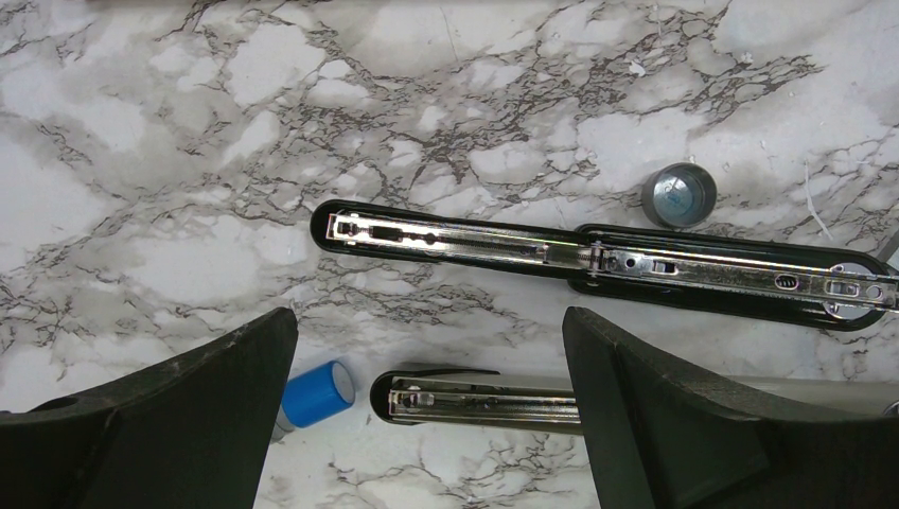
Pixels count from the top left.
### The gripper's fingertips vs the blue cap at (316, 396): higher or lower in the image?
The gripper's fingertips are higher in the image.

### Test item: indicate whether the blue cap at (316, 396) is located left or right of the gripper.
Left.

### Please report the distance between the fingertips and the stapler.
0.097m from the fingertips.

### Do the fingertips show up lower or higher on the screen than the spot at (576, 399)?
The fingertips are higher in the shot.

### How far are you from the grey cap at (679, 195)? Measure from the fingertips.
About 0.150m from the grey cap at (679, 195).

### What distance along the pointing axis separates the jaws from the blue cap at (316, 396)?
0.018m from the fingertips.

